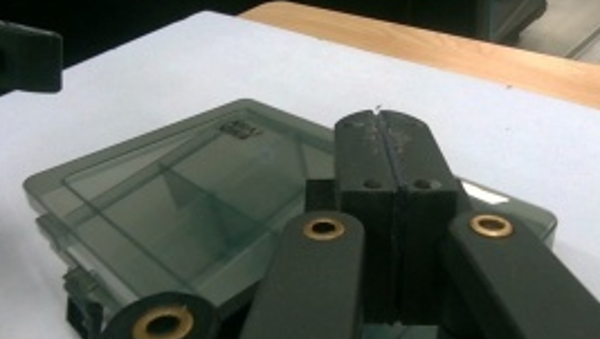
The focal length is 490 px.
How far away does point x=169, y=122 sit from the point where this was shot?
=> 15.8 in.
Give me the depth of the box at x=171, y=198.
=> 9.9 in.
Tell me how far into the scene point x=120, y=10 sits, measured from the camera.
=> 40.3 in.
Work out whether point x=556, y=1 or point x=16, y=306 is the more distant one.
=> Point x=556, y=1.
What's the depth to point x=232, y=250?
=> 8.4 in.
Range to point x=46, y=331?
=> 9.9 in.
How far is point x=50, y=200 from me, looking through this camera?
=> 10.1 in.
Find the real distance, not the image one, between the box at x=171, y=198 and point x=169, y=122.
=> 6.4 in.
